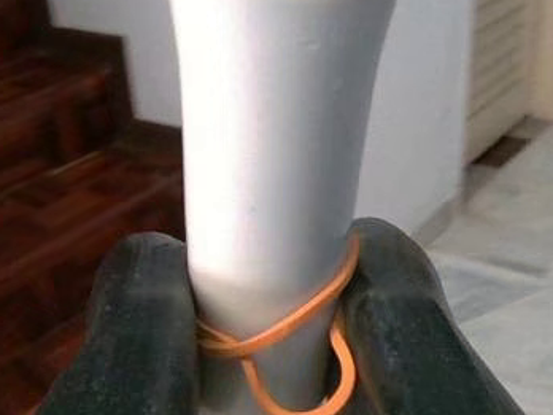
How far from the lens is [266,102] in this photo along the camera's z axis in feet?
0.21

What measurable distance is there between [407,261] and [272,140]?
0.03 m

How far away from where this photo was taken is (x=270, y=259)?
0.07 m

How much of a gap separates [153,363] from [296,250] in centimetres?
2.0

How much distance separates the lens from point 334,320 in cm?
8.1

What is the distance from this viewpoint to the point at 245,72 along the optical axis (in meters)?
0.06

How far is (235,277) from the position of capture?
0.244 ft

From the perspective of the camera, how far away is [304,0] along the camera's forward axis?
6.0 centimetres

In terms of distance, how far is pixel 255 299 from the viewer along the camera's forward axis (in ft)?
0.25

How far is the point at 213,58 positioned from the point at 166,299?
0.03m

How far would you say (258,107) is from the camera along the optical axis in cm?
6.5

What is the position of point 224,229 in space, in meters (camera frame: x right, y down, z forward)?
(-0.006, 0.003, 0.072)

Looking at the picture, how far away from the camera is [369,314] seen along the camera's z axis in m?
0.08

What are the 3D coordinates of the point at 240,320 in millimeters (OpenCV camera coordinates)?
(-4, 14, 77)

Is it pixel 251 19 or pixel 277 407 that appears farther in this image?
pixel 277 407

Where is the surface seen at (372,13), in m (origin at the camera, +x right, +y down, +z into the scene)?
(0.009, -0.019, 0.064)

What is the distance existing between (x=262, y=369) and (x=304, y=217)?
22 millimetres

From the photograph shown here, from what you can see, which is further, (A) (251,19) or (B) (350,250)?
(B) (350,250)
